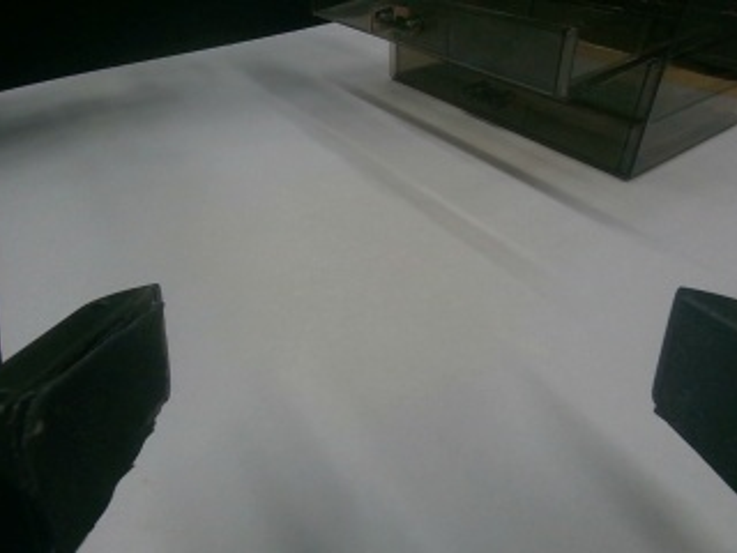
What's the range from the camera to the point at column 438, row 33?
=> It's about 27.0 cm away.
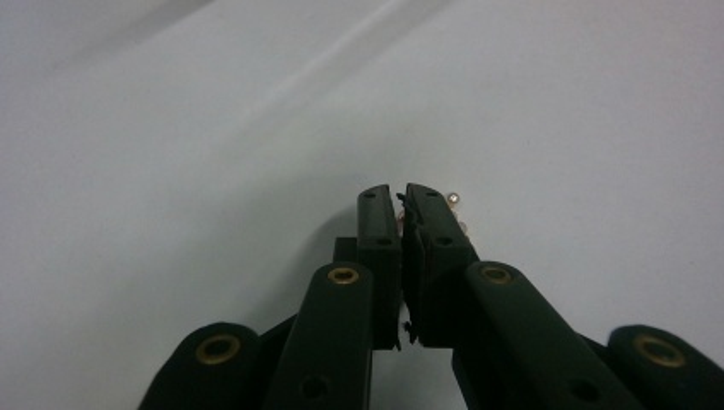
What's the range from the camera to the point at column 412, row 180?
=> It's about 12.2 cm away.
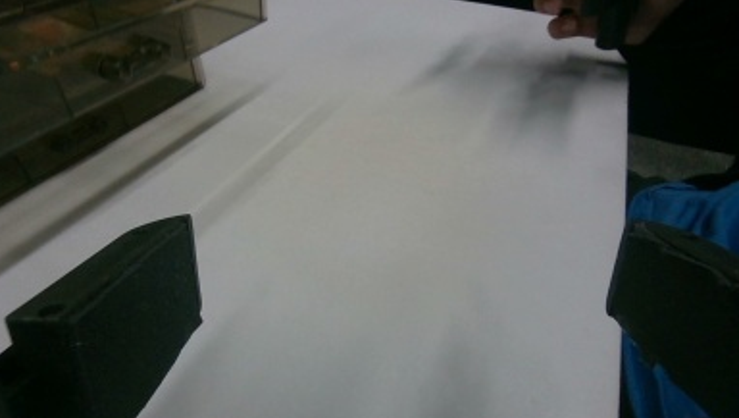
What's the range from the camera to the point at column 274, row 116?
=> It's about 32.0 cm away.
